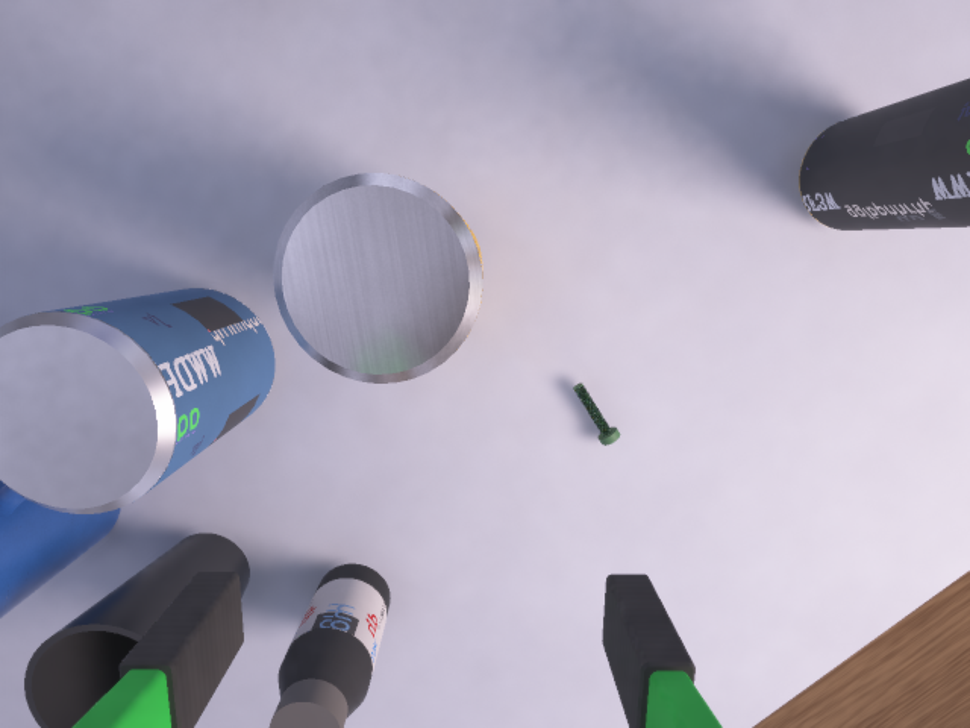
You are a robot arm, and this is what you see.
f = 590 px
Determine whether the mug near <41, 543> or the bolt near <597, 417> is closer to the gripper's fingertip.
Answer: the bolt
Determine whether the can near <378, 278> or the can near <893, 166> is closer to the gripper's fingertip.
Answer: the can near <378, 278>
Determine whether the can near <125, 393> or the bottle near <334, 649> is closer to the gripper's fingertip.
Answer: the can
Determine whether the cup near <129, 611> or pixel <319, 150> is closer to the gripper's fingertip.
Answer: the cup near <129, 611>
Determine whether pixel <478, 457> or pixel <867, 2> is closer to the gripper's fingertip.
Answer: pixel <478, 457>
